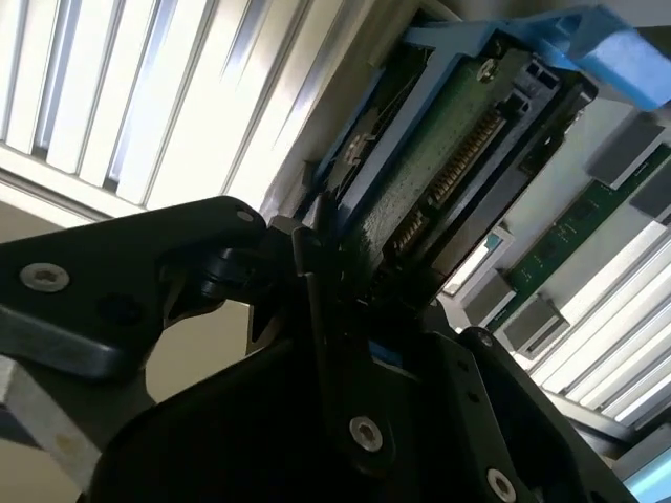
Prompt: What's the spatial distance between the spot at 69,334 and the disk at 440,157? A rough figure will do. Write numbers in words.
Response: nine centimetres

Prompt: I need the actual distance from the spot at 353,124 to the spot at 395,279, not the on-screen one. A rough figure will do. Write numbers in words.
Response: twelve centimetres

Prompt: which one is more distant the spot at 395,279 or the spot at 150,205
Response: the spot at 150,205

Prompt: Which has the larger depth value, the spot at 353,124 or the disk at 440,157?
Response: the spot at 353,124

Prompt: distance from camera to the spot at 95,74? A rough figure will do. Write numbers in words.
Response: twenty-two centimetres

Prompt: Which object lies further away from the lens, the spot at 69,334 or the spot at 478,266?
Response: the spot at 478,266

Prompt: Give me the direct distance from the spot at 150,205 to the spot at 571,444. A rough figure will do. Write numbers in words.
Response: twenty-five centimetres

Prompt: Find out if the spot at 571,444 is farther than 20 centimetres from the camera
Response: no

